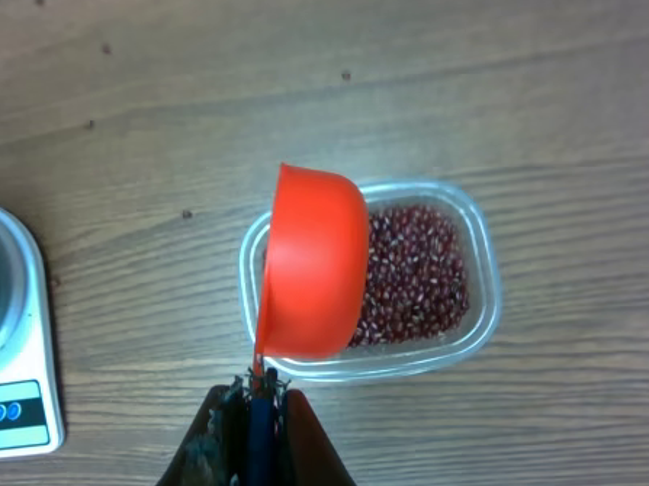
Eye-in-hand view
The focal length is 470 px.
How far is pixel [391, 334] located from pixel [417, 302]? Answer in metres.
0.028m.

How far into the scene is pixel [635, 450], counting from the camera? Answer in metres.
0.347m.

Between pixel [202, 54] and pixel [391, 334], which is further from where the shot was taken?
Pixel [202, 54].

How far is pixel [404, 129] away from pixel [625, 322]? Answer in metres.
0.208m.

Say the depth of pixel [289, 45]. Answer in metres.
0.388m.

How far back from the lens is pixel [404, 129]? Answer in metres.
0.375m.

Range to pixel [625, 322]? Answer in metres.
0.353m.

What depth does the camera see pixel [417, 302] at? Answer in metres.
0.328m.

